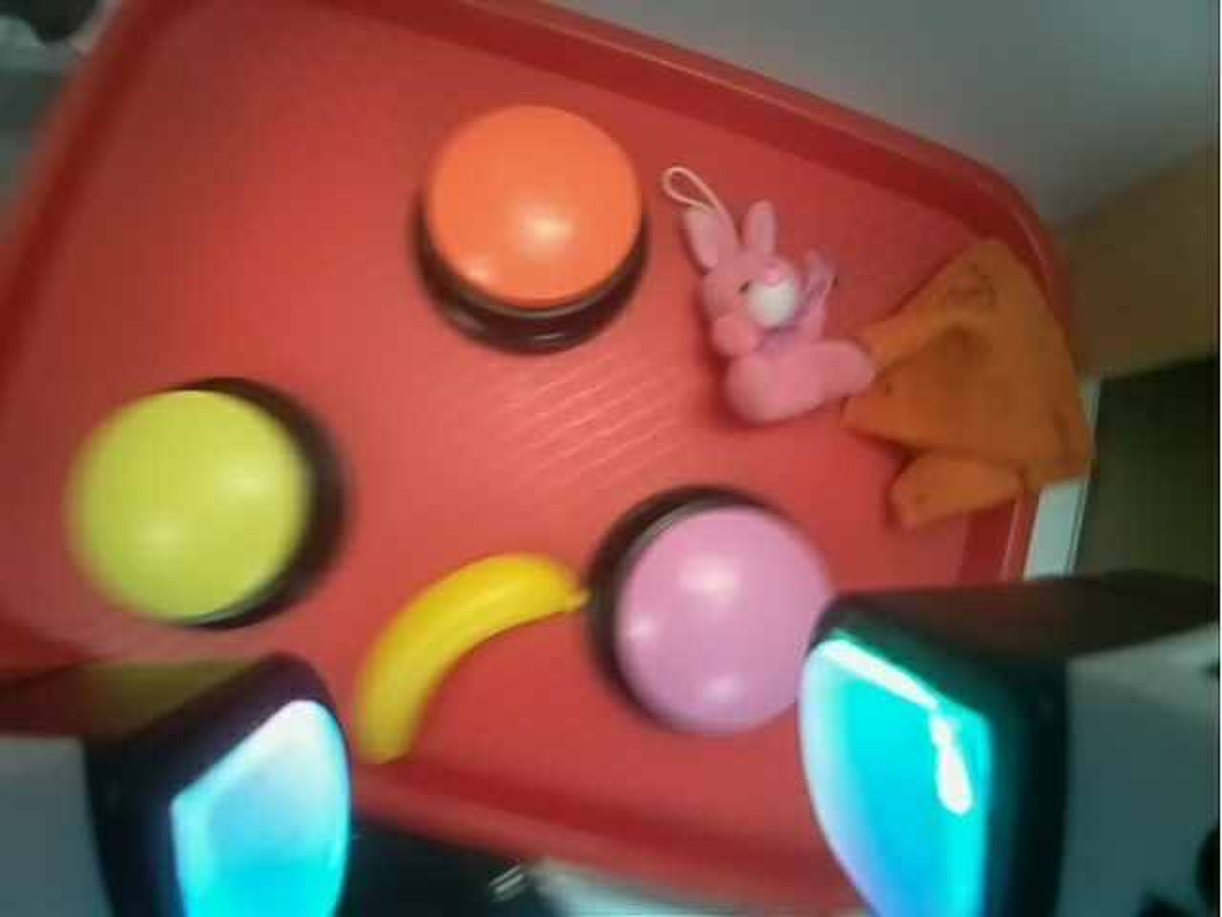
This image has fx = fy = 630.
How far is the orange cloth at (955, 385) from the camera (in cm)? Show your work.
Real size ≈ 8.3 cm
Endpoints: (847, 424), (1064, 346)
Size in pixels = sqrt((1064 - 847)^2 + (424 - 346)^2) = 231 px
Distance = focal length * real size / size in pixels = 630 * 8.3 / 231 = 22.6 cm
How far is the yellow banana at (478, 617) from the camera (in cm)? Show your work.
Real size ≈ 8.5 cm
Endpoints: (355, 721), (547, 560)
Size in pixels = sqrt((547 - 355)^2 + (721 - 560)^2) = 251 px
Distance = focal length * real size / size in pixels = 630 * 8.5 / 251 = 21.3 cm
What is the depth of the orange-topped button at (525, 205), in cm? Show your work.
Real size ≈ 7.4 cm
Endpoints: (429, 173), (636, 242)
Size in pixels = sqrt((636 - 429)^2 + (242 - 173)^2) = 218 px
Distance = focal length * real size / size in pixels = 630 * 7.4 / 218 = 21.4 cm
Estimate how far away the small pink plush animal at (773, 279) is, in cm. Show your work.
Real size ≈ 4.6 cm
Endpoints: (702, 301), (828, 264)
Size in pixels = sqrt((828 - 702)^2 + (301 - 264)^2) = 131 px
Distance = focal length * real size / size in pixels = 630 * 4.6 / 131 = 22.1 cm
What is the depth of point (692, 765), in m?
0.235
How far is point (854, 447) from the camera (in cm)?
25.0
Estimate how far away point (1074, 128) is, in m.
0.207
